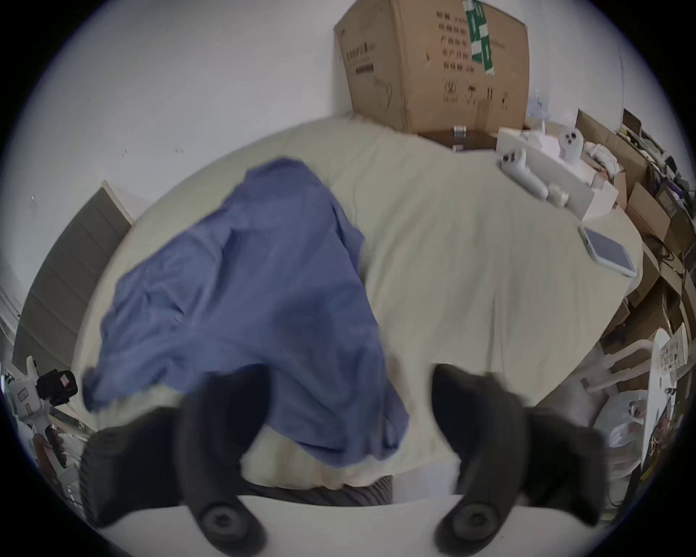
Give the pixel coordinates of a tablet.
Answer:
(605,253)

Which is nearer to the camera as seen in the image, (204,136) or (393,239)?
(393,239)

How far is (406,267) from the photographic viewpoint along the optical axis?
20.9 cm

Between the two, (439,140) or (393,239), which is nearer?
(393,239)

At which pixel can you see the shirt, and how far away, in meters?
[255, 301], 0.232 meters

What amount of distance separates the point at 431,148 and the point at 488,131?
346mm

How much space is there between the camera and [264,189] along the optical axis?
32.0cm

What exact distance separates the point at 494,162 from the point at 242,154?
84.0cm

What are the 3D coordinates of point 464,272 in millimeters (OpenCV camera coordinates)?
(122, -7, 194)

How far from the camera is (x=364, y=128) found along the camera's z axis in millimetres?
563

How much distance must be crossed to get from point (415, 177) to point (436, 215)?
0.112 meters

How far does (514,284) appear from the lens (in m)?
0.173

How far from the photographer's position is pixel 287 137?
0.649m

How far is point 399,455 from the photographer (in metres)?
0.113

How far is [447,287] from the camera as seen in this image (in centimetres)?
18.7

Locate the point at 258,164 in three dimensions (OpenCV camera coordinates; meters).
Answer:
(-0.257, -0.329, 0.498)

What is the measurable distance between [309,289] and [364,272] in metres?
0.065

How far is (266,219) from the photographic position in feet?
0.983
